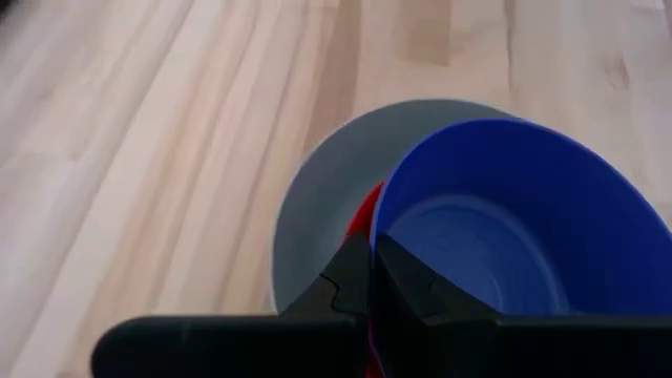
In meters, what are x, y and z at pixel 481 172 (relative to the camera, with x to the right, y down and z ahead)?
(0.060, -0.008, 0.142)

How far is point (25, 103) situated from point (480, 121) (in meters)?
0.28

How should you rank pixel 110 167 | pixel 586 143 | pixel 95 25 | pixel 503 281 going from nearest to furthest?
pixel 503 281 → pixel 110 167 → pixel 586 143 → pixel 95 25

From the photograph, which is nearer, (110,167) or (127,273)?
(127,273)

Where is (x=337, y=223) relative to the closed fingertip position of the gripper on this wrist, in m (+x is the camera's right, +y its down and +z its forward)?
(-0.011, -0.002, 0.074)

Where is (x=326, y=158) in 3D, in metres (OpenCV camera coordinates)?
(-0.006, -0.017, 0.166)

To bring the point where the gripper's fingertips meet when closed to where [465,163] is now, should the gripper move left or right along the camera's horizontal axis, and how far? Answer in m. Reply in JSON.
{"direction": "right", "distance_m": 0.042}

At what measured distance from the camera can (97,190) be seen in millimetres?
200

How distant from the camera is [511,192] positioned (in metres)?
0.14

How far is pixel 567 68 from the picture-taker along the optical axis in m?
0.25

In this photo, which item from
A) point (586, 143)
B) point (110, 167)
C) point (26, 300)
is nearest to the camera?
point (26, 300)

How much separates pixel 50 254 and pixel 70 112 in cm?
9.4

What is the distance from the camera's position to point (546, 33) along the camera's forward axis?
0.26 metres

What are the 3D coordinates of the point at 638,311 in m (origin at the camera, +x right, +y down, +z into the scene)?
(0.106, 0.042, 0.119)

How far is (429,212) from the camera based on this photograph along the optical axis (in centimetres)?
14.7

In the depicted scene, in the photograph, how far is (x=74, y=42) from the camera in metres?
0.24

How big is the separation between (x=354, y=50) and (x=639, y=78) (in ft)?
0.70

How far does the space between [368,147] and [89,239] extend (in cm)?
16.3

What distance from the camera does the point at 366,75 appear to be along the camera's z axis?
9.45 inches

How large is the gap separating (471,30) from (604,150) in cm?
12.8

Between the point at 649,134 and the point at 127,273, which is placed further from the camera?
the point at 649,134

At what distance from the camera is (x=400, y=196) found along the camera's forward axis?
0.13 meters

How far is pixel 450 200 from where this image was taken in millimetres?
148

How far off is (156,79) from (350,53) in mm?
136

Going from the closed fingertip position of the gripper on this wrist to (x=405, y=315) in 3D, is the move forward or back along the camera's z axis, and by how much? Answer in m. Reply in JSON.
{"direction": "back", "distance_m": 0.044}

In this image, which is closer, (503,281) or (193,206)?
(503,281)

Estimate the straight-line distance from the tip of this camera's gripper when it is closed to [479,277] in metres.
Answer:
0.06
